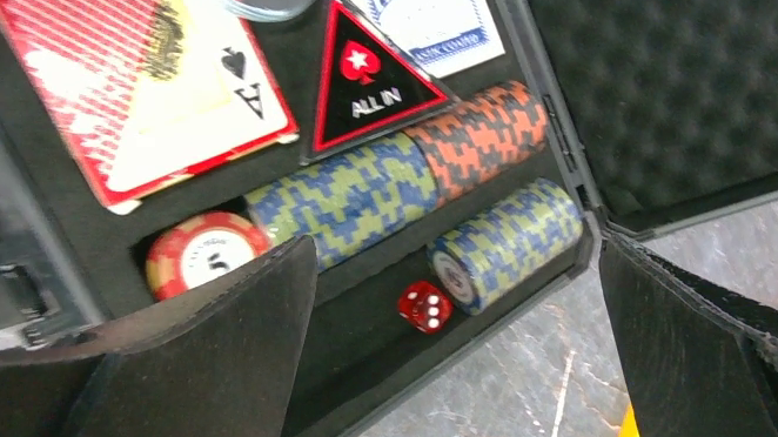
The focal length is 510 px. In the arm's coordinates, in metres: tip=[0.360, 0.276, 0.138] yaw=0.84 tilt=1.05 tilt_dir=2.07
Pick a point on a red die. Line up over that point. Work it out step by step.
Red die: at (426, 307)
Spot straight below the gripper: (384, 237)
Offset right in the image ≈ 0.027 m
Offset up in the image ≈ -0.033 m
Image right, in the arm's axes = (cos(yaw), sin(yaw)) = (cos(0.84), sin(0.84)) = (0.667, 0.745)
Image up, in the arm's axes = (-sin(yaw), cos(yaw)) = (-0.745, 0.667)
Move = offset right × image right + offset up × image up = 0.027 × (0.667, 0.745) + (-0.033) × (-0.745, 0.667) = (0.043, -0.002) m
Goal = tip + move = (0.360, 0.276) + (0.043, -0.002) = (0.403, 0.274) m
Length of the move = √(0.043² + (-0.002)²) = 0.043 m
Lined up already (within 0.02 m)? 0.043 ≥ 0.02, so no
